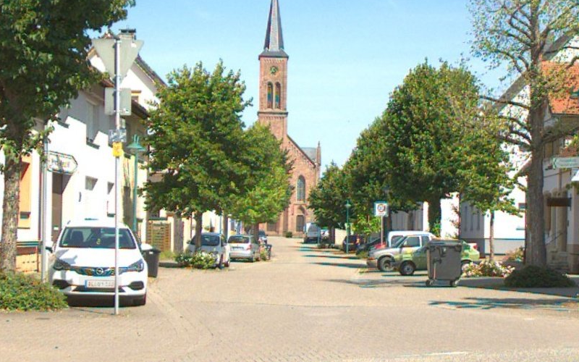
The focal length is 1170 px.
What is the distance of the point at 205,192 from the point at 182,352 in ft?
119

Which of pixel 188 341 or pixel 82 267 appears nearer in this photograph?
pixel 188 341

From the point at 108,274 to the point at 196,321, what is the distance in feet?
9.27

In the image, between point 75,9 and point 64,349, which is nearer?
point 64,349

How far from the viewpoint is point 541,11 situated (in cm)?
3509

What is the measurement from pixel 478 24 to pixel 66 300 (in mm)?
17556

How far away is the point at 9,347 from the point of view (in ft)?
44.7

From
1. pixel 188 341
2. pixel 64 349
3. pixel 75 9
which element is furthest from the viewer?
pixel 75 9

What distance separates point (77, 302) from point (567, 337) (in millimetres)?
9226

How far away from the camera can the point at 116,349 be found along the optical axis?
1377 cm

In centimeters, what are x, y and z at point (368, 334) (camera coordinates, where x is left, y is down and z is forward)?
(-111, 205, 1626)

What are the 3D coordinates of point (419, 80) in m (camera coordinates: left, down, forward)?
(-6.50, -4.75, 58.51)

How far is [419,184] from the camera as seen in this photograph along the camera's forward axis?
188 ft

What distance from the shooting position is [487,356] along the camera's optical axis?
44.4 ft

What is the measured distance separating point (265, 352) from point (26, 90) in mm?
8122

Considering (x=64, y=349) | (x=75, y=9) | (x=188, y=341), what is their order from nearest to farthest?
1. (x=64, y=349)
2. (x=188, y=341)
3. (x=75, y=9)

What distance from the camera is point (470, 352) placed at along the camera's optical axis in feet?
46.0

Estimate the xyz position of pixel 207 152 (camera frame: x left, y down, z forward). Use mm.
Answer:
(3489, -1163, 49713)

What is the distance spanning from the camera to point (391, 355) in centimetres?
1383

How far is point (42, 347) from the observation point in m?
13.8

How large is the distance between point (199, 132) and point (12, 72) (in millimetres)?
30629

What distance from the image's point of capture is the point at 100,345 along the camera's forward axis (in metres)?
14.1

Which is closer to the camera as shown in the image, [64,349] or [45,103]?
[64,349]
